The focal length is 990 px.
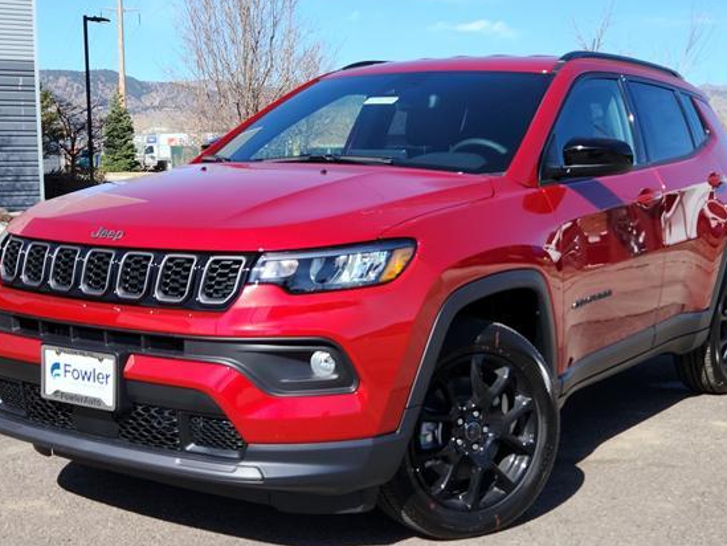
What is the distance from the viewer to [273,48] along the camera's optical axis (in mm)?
21894

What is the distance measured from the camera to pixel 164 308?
318 cm

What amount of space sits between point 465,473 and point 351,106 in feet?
6.80

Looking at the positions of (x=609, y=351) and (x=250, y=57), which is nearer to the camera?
(x=609, y=351)

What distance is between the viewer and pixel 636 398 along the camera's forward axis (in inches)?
233

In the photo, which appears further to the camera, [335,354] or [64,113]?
[64,113]

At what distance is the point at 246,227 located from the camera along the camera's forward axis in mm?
3173

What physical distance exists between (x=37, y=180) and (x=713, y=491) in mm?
20947

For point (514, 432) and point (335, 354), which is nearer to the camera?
point (335, 354)

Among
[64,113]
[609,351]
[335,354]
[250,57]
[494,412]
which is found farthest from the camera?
[64,113]

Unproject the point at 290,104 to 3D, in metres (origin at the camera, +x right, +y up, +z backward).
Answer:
(-0.38, 0.88, -5.17)

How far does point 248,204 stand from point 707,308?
3.11 meters

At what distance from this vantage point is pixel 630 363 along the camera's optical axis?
472cm

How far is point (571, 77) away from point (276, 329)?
2.14m

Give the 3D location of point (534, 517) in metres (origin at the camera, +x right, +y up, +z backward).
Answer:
(0.67, -0.96, -3.90)

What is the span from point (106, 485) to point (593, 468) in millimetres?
2160

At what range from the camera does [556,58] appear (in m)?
4.63

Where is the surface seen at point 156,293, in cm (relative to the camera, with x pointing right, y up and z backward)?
(-66, -7, -320)

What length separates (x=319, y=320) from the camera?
3074 mm

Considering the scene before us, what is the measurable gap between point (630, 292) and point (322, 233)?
76.3 inches

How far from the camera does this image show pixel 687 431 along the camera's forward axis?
514cm

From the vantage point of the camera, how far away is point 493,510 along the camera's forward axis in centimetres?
364

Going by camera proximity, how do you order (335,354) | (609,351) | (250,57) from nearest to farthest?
(335,354) → (609,351) → (250,57)
